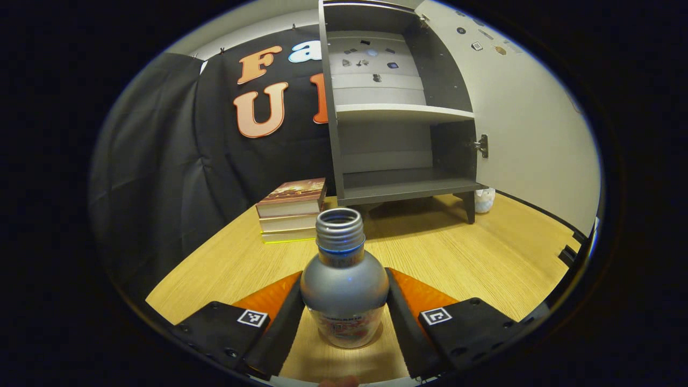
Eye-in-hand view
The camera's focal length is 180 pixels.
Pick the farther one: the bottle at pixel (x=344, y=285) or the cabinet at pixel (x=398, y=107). the cabinet
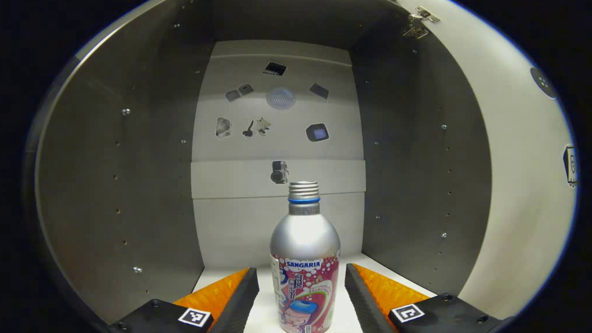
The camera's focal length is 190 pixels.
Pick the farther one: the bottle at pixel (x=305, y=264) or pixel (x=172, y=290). pixel (x=172, y=290)
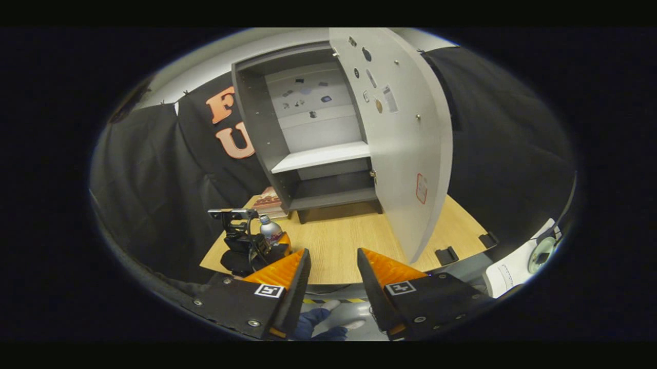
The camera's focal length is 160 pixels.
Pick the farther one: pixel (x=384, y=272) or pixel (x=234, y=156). pixel (x=234, y=156)
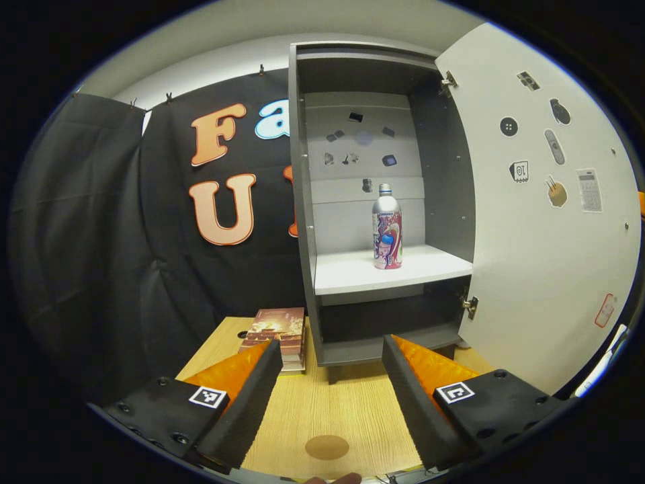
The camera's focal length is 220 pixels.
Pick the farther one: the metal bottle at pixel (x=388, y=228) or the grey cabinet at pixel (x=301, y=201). the metal bottle
